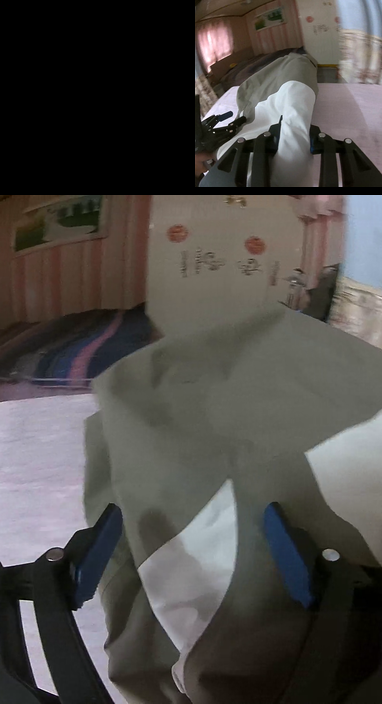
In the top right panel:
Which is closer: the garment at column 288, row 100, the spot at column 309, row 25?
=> The garment at column 288, row 100.
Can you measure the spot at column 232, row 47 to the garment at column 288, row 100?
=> ~3.27 m.
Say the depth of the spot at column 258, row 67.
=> ~1.52 m.
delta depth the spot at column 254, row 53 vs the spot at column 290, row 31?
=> ~0.88 m.
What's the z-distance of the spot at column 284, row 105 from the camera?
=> ~0.12 m.
